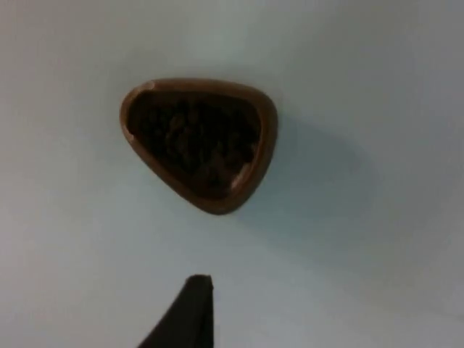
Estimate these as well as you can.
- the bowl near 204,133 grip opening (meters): 0.090
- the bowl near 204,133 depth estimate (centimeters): 25.7
